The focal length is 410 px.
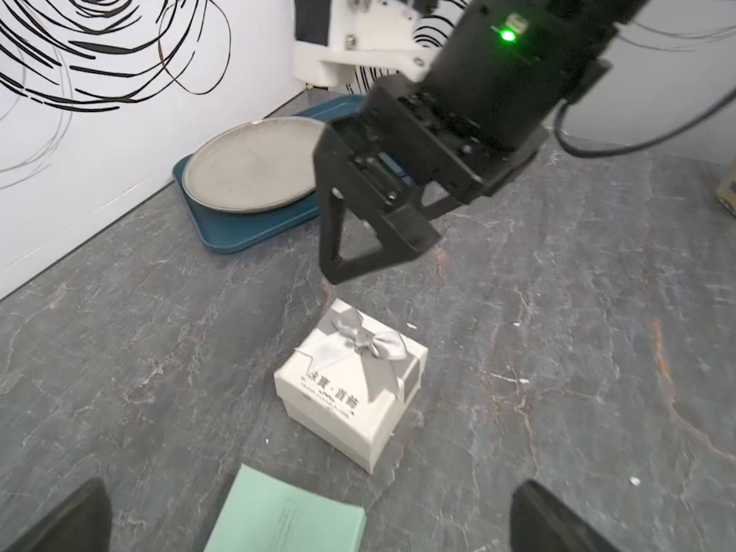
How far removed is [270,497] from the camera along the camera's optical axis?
0.796ft

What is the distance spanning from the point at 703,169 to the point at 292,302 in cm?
44.3

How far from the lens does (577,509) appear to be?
26.6 cm

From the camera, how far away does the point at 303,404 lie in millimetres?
272

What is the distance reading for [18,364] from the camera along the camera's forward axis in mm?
346

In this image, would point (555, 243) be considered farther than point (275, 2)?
No

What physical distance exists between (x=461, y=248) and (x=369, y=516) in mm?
240

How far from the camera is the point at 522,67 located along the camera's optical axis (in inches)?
6.74

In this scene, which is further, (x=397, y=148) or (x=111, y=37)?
(x=111, y=37)

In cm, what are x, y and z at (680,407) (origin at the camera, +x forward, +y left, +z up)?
(30.6, -20.2, -8.0)

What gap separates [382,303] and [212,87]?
16.65 inches

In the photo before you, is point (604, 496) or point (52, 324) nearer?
point (604, 496)

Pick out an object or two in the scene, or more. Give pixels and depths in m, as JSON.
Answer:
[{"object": "mint box", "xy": [285, 551], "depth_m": 0.225}]

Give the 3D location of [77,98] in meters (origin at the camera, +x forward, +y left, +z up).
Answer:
(0.435, 0.340, 0.194)

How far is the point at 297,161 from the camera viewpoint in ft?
1.678

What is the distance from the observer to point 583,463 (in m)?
0.283

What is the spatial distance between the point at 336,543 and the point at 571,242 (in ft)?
1.051

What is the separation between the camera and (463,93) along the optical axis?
185mm
